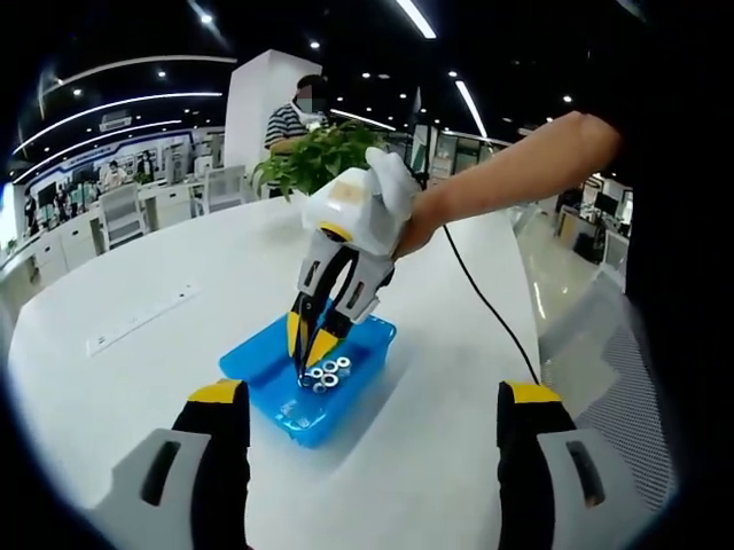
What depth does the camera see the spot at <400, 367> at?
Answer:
Roughly 290 mm.
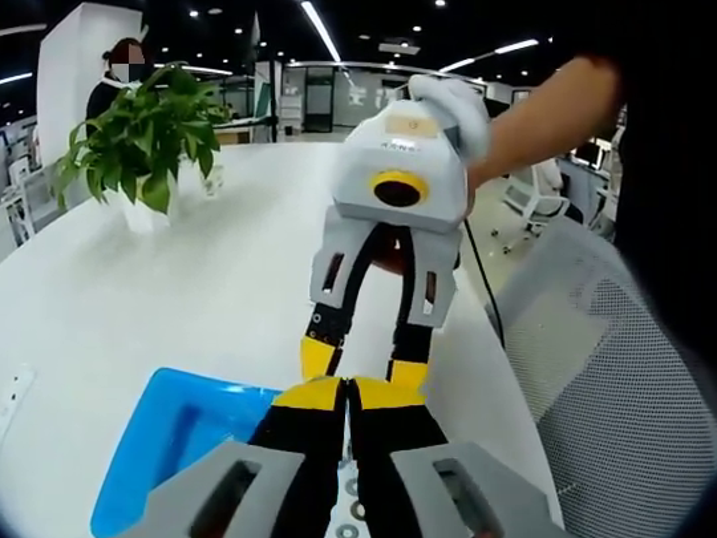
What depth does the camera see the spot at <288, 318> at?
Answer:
Roughly 322 mm.
